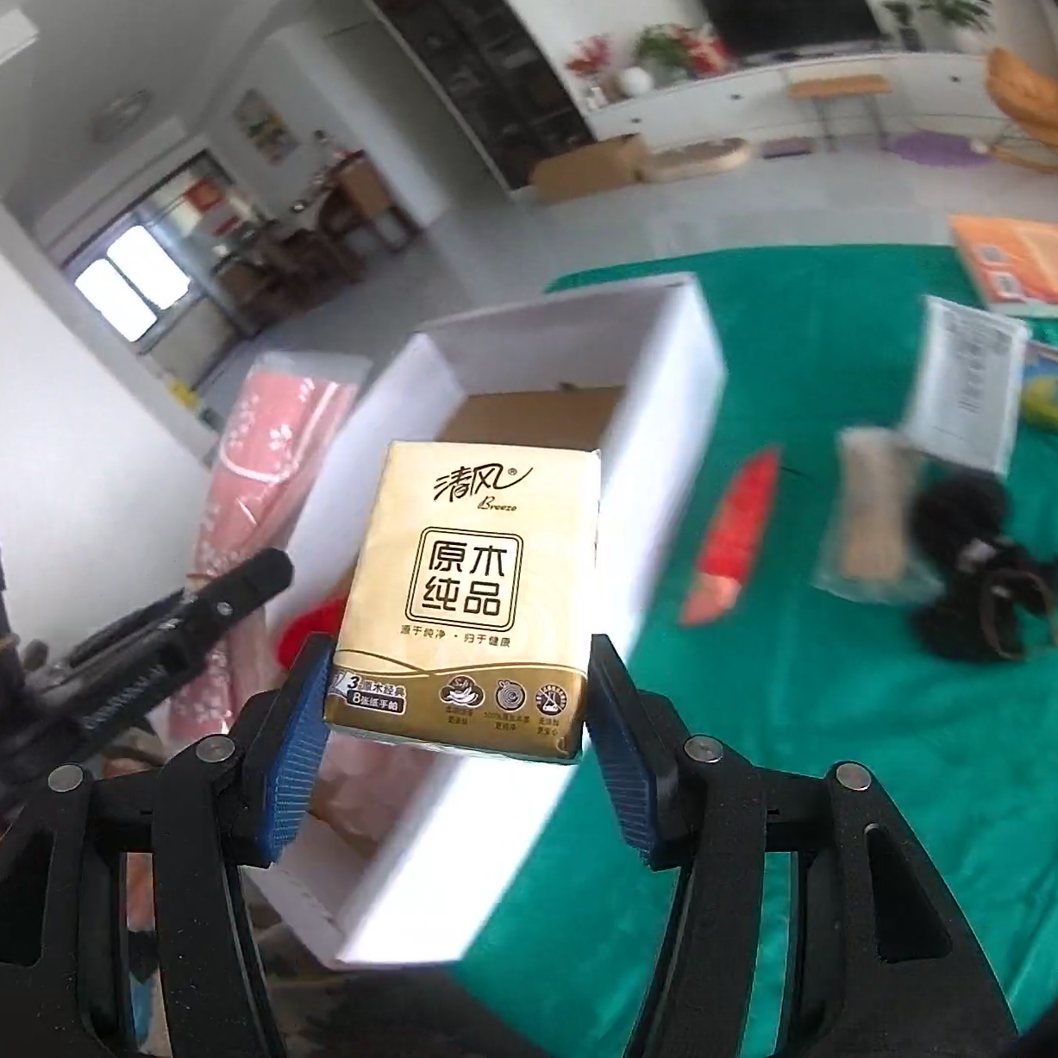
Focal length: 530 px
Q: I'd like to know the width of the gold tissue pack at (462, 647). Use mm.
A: Around 51 millimeters, I'd say.
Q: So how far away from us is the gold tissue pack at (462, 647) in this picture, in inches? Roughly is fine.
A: The camera is 4 inches from the gold tissue pack at (462, 647).
